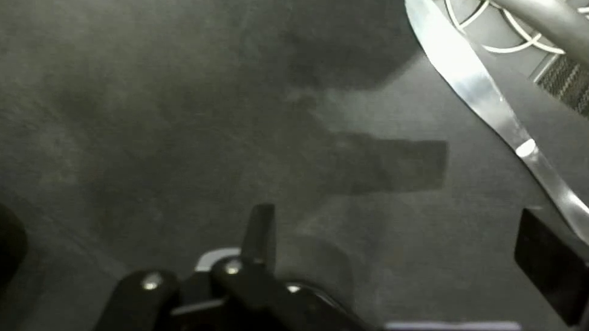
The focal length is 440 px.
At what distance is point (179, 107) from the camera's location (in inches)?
9.63

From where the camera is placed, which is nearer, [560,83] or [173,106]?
[173,106]

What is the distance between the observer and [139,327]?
0.301ft

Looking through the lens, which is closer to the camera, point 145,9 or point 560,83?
point 145,9

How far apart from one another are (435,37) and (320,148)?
8.1 centimetres

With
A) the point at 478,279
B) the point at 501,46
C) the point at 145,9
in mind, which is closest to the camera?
the point at 145,9

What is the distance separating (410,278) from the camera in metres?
0.26

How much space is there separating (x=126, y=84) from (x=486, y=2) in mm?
985

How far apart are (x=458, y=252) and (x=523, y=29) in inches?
37.64

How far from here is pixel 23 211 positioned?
0.28m

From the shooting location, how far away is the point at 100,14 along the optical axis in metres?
0.23

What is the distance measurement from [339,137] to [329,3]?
68 millimetres

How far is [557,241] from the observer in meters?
0.13

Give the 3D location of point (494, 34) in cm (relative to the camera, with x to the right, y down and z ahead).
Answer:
(47.3, -31.1, 103.2)

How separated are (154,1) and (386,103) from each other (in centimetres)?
12.8

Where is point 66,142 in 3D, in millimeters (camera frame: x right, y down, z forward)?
(-128, -13, 258)

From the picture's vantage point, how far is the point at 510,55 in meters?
1.05

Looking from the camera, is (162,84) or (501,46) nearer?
(162,84)

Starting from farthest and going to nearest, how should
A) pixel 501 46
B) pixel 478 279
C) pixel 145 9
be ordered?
pixel 501 46
pixel 478 279
pixel 145 9

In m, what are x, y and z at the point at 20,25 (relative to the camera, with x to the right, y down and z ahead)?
(-0.141, -0.073, 0.240)

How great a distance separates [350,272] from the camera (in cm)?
26.7

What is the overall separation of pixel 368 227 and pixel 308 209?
0.119 feet

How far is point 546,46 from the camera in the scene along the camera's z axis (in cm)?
102.9
